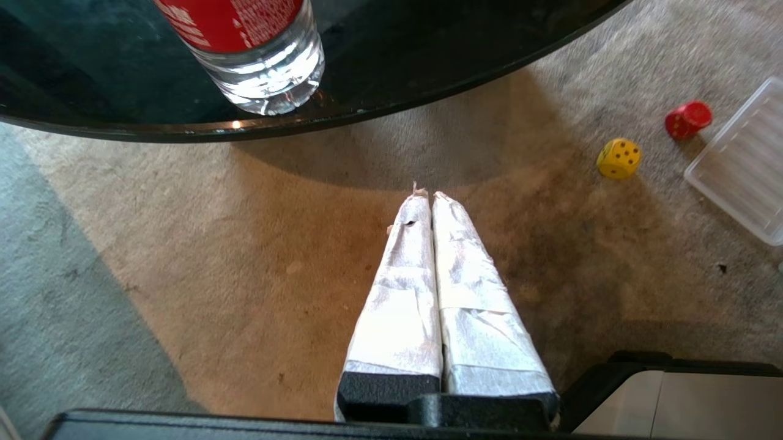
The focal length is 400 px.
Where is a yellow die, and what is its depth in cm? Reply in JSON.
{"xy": [619, 157], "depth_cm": 66.1}
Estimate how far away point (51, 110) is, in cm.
25.1
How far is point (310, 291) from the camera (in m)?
0.668
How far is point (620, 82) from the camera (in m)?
0.752
